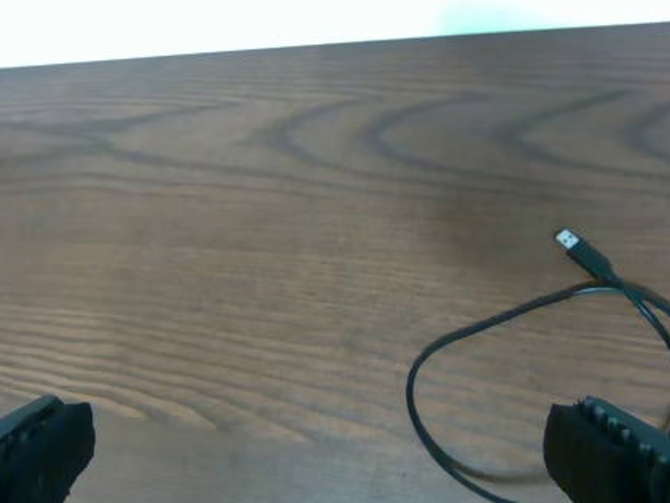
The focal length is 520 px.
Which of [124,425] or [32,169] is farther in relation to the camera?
[32,169]

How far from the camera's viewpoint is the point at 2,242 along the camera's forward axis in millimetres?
493

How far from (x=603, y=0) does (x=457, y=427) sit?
34.7 centimetres

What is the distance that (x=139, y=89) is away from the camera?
20.46 inches

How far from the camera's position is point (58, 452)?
8.2 centimetres

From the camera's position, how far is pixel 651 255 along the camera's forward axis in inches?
14.28

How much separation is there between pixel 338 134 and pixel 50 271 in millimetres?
292

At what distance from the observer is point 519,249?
0.384 m

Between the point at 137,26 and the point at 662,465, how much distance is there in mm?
545

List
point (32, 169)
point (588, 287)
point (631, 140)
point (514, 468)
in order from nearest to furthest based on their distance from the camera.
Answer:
1. point (514, 468)
2. point (588, 287)
3. point (631, 140)
4. point (32, 169)

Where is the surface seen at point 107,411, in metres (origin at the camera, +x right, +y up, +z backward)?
(-0.183, -0.129, -0.411)

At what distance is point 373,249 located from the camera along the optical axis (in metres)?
0.409

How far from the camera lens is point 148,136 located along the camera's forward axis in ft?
1.631

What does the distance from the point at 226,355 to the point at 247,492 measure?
10.0 centimetres

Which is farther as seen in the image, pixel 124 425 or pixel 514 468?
pixel 124 425

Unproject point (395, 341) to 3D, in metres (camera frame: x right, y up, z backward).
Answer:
(0.044, -0.066, -0.381)

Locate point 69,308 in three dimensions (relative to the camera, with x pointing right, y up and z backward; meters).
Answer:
(-0.236, -0.050, -0.452)

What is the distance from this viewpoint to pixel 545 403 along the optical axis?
0.346 meters

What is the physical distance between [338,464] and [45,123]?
45.3 cm

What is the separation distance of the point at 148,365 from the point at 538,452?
29.7cm

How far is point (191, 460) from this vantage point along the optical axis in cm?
38.3

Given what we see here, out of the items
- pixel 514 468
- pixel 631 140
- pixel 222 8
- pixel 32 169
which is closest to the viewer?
pixel 514 468

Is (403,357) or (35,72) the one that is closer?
(403,357)
